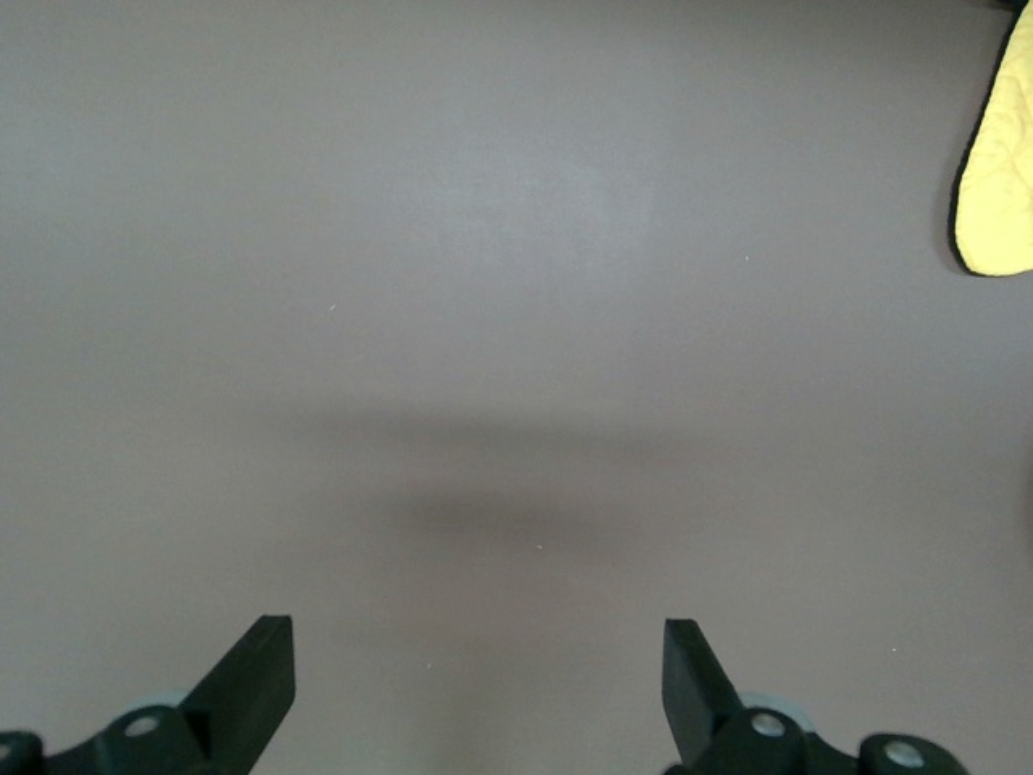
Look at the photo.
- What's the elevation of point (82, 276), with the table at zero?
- It's 0.000 meters up.
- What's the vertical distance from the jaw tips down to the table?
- The tips are 0.411 meters up.
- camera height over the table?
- It's 0.564 meters up.
